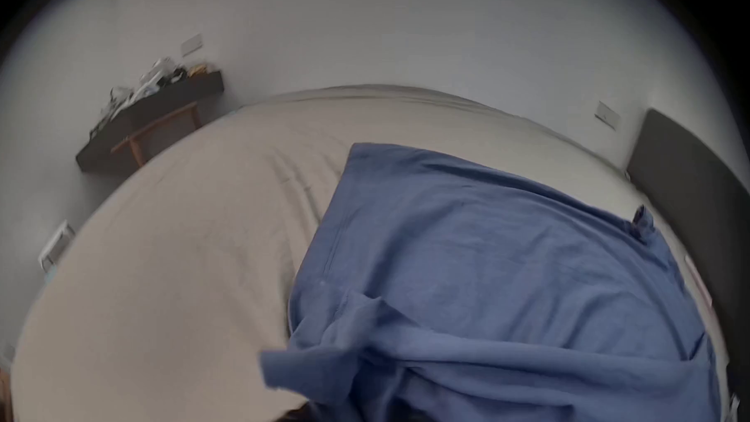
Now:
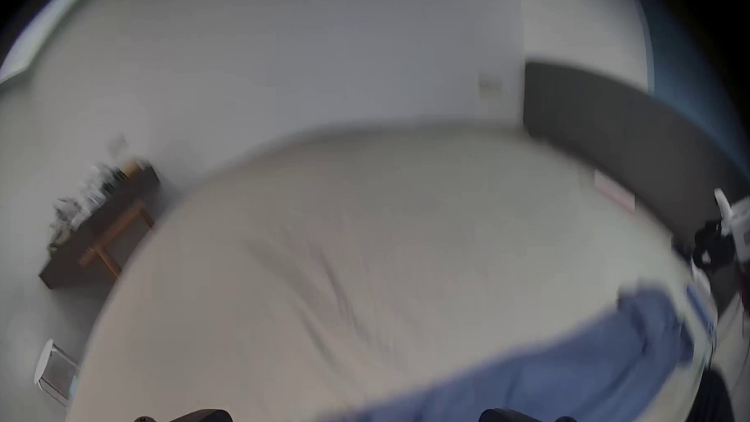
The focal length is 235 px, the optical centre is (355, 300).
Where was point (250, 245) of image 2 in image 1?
[277, 148]
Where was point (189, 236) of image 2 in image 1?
[221, 134]
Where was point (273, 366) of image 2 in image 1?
[210, 328]
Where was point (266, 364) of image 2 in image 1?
[203, 320]
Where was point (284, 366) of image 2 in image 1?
[224, 336]
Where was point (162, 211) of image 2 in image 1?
[216, 117]
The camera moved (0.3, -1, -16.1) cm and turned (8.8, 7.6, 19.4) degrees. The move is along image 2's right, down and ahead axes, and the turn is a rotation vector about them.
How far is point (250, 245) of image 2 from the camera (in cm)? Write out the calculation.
Match in image 1: (277, 148)
Lens distortion: too large to triangulate
Depth by eye ≈ 47.2 cm
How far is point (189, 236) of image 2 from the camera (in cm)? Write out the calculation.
Match in image 1: (221, 134)
Lens distortion: too large to triangulate
Depth by eye ≈ 58.6 cm
